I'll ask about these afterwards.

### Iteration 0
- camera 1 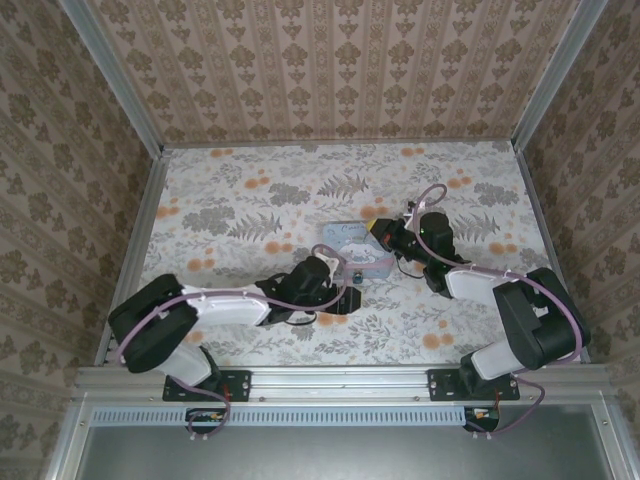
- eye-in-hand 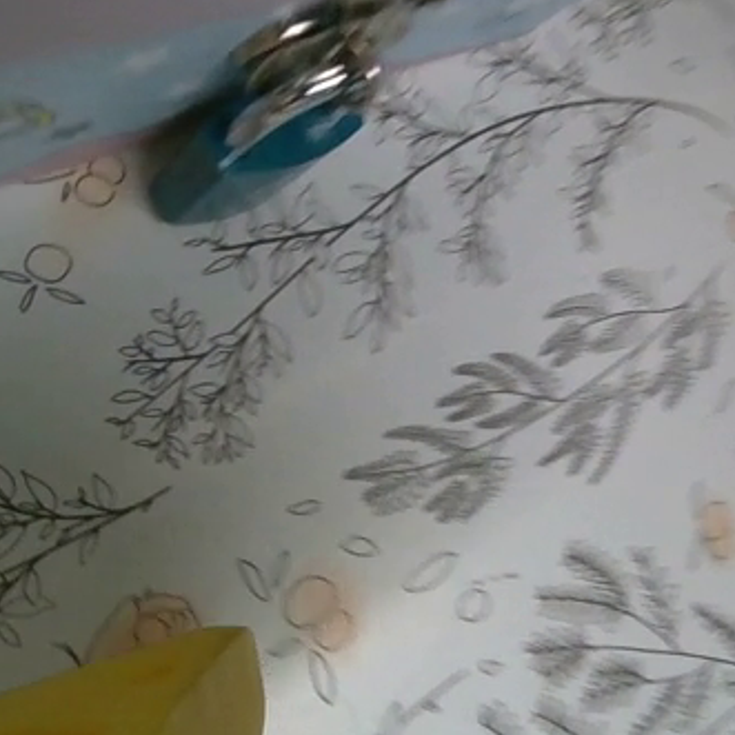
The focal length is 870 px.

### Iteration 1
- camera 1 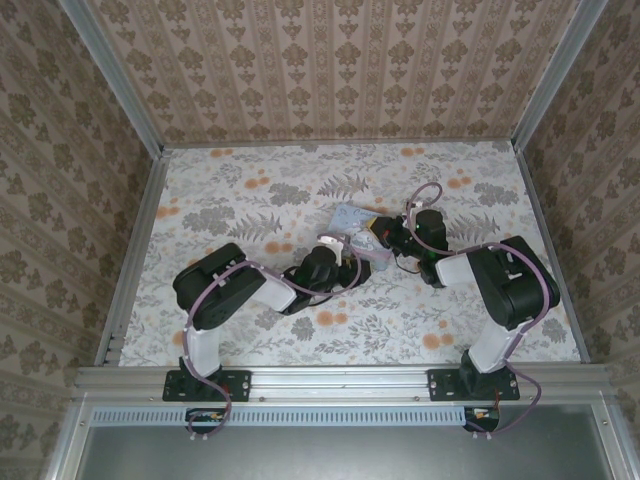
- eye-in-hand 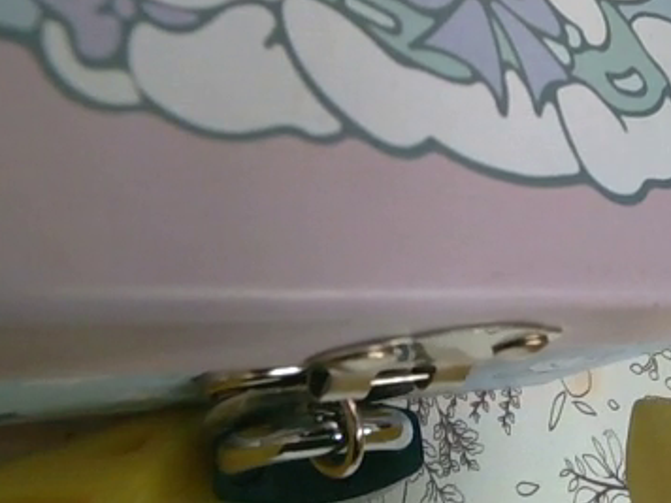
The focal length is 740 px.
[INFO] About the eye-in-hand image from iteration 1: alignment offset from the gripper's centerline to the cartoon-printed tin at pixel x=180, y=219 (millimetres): 15 left, 50 up
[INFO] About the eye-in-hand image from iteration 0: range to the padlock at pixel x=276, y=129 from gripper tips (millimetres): 70
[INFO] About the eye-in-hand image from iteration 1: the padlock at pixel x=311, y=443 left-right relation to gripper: left
